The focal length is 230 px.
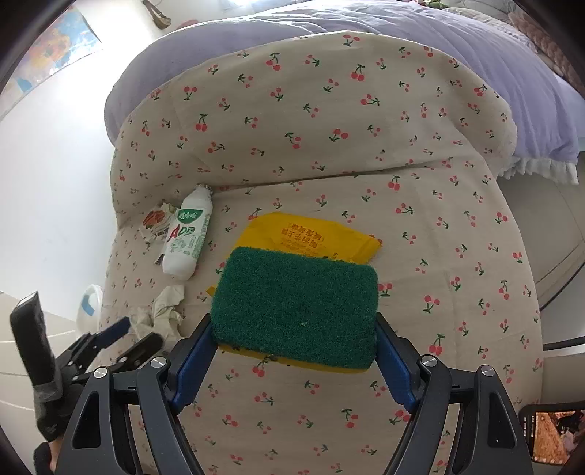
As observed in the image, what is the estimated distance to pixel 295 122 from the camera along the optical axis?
177 mm

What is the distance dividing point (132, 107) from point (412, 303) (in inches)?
14.04

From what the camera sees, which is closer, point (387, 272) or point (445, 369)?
point (445, 369)

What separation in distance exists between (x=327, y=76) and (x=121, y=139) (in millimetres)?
252

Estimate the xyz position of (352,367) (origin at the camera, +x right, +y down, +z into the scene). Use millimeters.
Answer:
(26, 50, 91)

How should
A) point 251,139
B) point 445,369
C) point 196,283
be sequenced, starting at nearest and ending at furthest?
point 445,369 < point 251,139 < point 196,283

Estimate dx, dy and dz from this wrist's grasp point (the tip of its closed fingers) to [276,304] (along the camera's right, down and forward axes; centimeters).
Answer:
(-1.0, -1.4, -2.4)

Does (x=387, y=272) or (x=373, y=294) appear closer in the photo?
(x=373, y=294)

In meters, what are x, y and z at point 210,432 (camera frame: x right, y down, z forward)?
(-0.085, 0.179, 0.166)

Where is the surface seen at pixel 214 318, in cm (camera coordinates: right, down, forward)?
(-3.9, 3.0, 10.3)

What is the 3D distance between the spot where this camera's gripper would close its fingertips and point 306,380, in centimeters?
7.8

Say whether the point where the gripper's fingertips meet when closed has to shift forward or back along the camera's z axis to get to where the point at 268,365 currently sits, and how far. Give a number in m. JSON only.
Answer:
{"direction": "forward", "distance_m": 0.053}

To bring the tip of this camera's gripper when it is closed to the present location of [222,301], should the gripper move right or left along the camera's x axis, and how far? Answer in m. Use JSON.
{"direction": "left", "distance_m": 0.037}

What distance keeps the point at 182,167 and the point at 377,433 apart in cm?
32.2

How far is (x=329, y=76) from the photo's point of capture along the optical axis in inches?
5.87

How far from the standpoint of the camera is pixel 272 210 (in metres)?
0.24

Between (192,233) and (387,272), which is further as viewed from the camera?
(192,233)

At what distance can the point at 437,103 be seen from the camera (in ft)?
0.56

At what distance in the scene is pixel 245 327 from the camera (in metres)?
0.10

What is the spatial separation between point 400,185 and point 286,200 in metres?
0.12

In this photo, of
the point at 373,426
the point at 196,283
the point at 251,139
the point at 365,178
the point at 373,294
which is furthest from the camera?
the point at 196,283

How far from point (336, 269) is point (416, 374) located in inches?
2.53

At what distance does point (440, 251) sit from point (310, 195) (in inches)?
5.59

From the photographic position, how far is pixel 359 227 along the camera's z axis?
20.7 centimetres

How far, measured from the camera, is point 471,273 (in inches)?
6.20

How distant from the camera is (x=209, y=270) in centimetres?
23.6

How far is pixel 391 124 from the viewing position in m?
0.18
